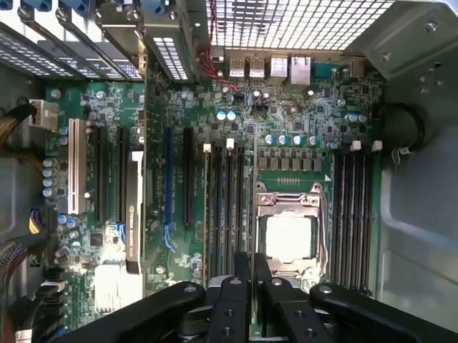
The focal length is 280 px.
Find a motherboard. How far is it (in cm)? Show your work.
Position in the image: (172, 178)
Edges: (50, 204), (376, 186)
Span in the image = √((376 − 50)² + (204 − 186)²) = 326 px
True span ≈ 31.2 cm
Distance = focal length × true span / span in the image = 280 × 31.2 / 326 = 26.8 cm
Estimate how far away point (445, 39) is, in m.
0.153
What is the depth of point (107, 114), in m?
0.264
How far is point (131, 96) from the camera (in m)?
0.265
